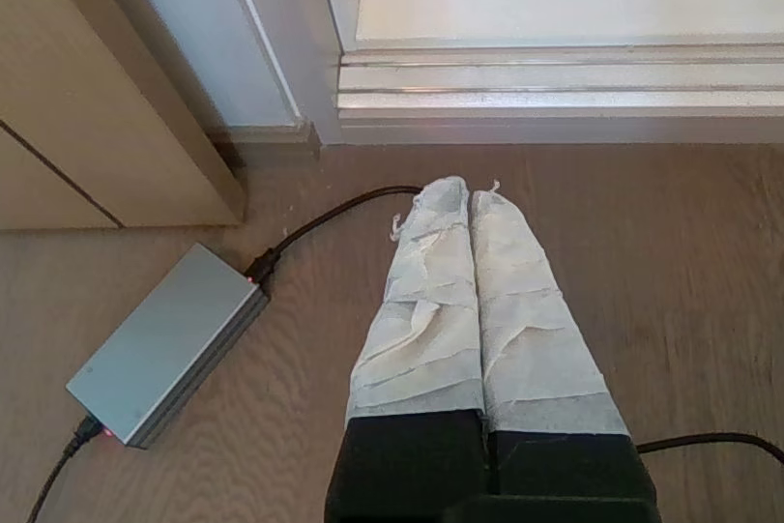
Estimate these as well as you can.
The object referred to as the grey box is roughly 20.4 cm long.
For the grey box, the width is 10.9 cm.
